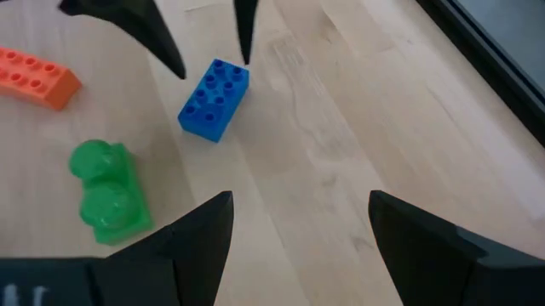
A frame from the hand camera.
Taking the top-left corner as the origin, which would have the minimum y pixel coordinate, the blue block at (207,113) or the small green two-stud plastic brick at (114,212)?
the blue block
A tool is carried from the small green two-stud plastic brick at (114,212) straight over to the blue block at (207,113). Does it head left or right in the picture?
right
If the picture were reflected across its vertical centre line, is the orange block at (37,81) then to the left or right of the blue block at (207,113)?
right
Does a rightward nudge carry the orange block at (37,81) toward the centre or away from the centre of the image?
toward the centre
